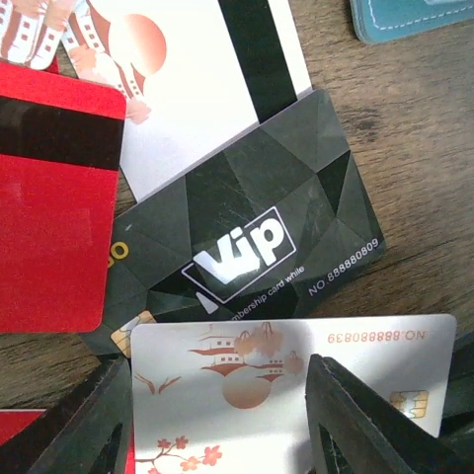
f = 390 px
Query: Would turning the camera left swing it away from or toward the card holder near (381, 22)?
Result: away from
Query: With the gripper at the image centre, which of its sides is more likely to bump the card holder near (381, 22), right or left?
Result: right
